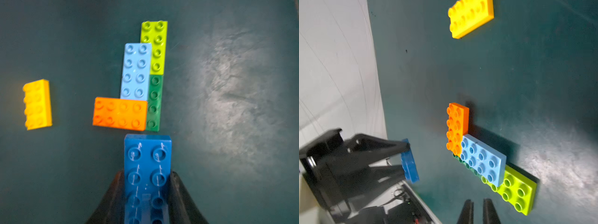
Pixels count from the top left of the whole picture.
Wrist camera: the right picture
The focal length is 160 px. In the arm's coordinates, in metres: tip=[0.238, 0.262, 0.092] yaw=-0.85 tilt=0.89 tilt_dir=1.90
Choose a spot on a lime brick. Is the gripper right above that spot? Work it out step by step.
Lime brick: at (519, 193)
Going straight down, the gripper lands at: (539, 168)
Gap right in the picture ≈ -0.013 m
Gap up in the picture ≈ -0.026 m
Picture right, in the arm's axes = (cos(yaw), sin(yaw)) = (cos(-0.85), sin(-0.85)) = (0.660, -0.751)
Picture up, in the arm's axes = (-sin(yaw), cos(yaw)) = (0.751, 0.660)
Move = gap right · picture right + gap up · picture up = -0.013 · (0.660, -0.751) + (-0.026) · (0.751, 0.660) = (-0.028, -0.007) m
New position = tip + move = (0.238, 0.262) + (-0.028, -0.007) = (0.210, 0.255) m
Length of the move = √((-0.028)² + (-0.007)²) = 0.029 m
Lined up (within 0.02 m)? 0.029 ≥ 0.02, so no
